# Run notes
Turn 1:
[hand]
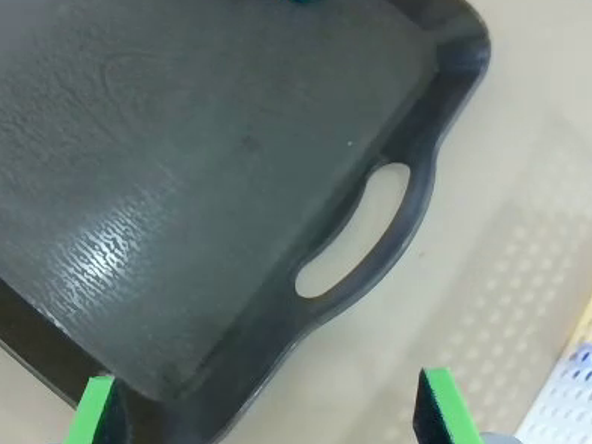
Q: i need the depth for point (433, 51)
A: about 30.2 centimetres
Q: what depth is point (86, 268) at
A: about 24.4 centimetres
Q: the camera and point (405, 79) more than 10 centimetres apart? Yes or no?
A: yes
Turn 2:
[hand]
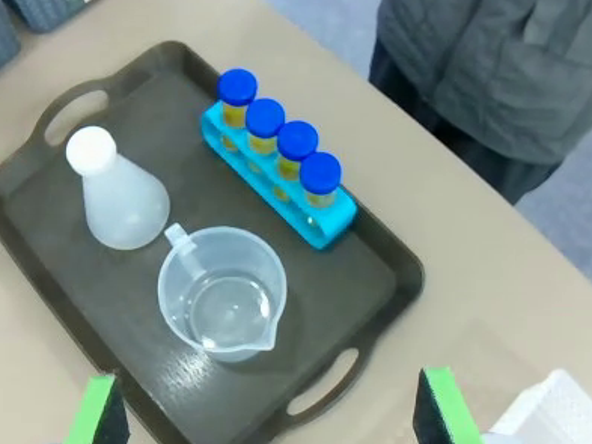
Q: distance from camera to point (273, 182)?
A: about 50.8 centimetres
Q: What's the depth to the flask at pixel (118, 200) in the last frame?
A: about 45.0 centimetres
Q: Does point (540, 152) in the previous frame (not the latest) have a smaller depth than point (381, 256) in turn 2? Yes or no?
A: yes
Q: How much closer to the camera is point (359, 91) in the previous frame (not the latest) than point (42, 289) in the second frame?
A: 18.9 centimetres
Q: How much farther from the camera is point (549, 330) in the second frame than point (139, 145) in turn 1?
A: 25.8 centimetres
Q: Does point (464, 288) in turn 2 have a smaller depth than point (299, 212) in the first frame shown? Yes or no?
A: no
